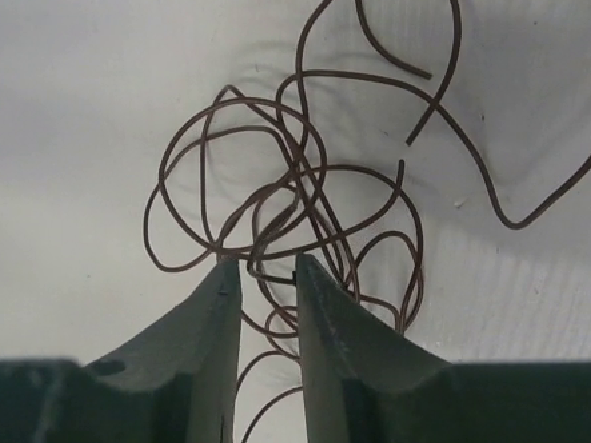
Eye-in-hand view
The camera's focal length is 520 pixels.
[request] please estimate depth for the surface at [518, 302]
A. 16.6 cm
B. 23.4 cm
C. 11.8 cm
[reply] A
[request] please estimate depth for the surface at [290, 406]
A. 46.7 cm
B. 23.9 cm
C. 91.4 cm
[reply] B
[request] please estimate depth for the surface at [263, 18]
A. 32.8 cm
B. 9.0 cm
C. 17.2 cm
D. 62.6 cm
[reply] C
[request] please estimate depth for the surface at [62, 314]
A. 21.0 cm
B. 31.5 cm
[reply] B
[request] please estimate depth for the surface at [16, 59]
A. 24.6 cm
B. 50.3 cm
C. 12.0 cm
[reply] A
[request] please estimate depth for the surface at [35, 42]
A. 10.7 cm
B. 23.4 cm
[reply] B
